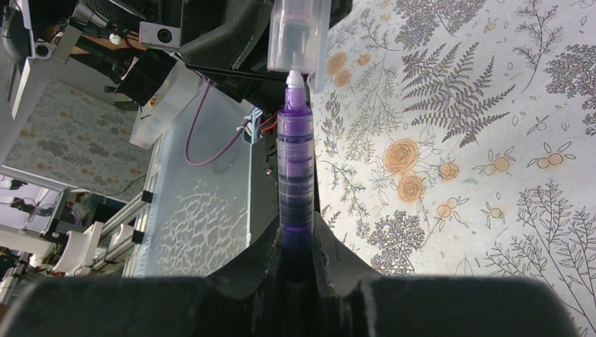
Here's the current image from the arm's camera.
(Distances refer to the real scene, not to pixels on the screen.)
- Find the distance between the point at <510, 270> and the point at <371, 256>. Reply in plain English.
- roughly 0.121m
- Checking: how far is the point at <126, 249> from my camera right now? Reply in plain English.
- Around 0.770m.
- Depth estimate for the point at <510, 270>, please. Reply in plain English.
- 0.240m or so.
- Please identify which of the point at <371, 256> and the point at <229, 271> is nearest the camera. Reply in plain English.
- The point at <229, 271>, it seems.
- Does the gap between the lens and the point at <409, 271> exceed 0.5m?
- No.
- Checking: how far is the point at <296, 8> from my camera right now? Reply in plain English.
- About 0.076m.
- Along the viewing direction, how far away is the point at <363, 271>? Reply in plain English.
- The point at <363, 271> sits about 0.079m away.
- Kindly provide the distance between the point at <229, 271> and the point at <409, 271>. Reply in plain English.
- It comes to 0.252m.
